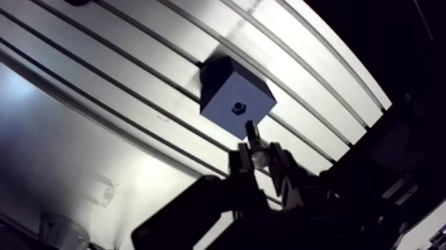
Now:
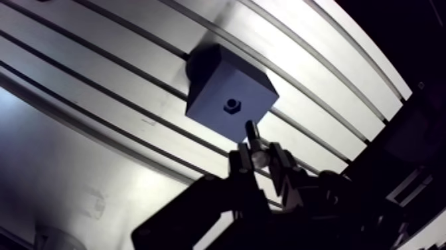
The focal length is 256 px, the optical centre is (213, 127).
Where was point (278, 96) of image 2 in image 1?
[276, 102]
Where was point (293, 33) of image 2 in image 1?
[291, 50]
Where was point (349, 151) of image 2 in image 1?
[334, 152]
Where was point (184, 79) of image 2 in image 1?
[198, 83]
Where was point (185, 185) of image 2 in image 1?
[189, 176]
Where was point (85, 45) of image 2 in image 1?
[111, 48]
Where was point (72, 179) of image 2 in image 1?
[85, 168]
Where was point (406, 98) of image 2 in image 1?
[386, 108]
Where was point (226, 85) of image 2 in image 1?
[235, 91]
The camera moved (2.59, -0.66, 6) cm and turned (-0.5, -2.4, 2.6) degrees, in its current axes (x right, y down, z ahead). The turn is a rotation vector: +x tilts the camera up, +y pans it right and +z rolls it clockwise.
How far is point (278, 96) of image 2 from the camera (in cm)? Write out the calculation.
Match in image 1: (276, 102)
Lens distortion: small
Without the rotation = (276, 102) rotated by (0.5, 2.4, -2.6) degrees = (286, 96)
Disparity in x = 286 − 278 = 8 px, too small to triangulate
Estimated depth ≈ 26.6 cm
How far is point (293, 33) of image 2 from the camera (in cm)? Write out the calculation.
Match in image 1: (291, 50)
Lens distortion: too large to triangulate
Estimated depth ≈ 30.3 cm
